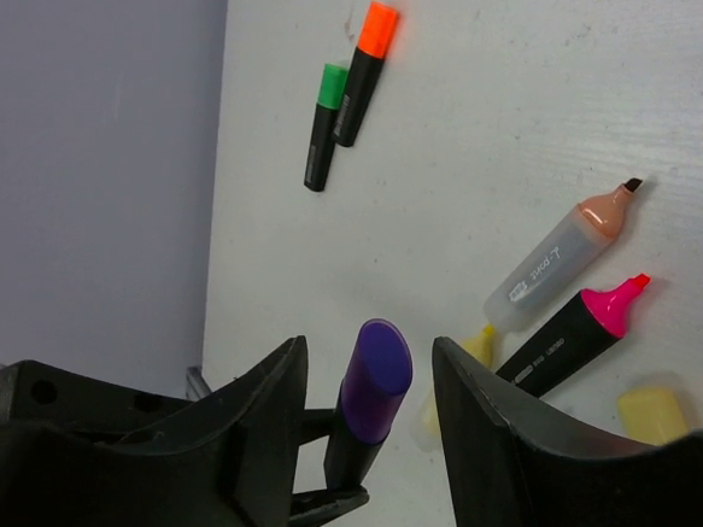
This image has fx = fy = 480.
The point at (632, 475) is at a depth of 39 millimetres.
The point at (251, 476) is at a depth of 83 millimetres.
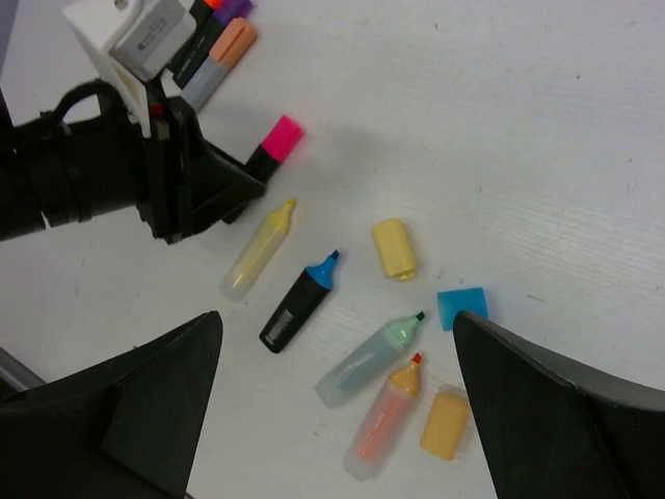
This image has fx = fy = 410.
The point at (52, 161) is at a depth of 219 millimetres.
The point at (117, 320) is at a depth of 424 millimetres.
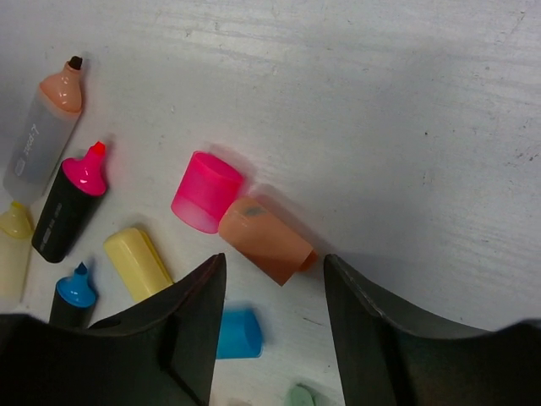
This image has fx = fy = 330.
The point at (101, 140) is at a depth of 178 millimetres.
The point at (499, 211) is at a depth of 122 millimetres.
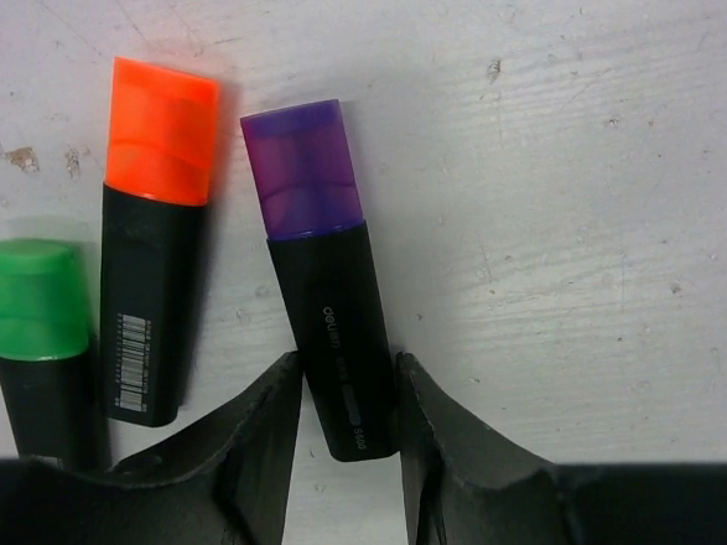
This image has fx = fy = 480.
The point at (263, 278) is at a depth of 146 millimetres.
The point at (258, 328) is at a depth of 151 millimetres.
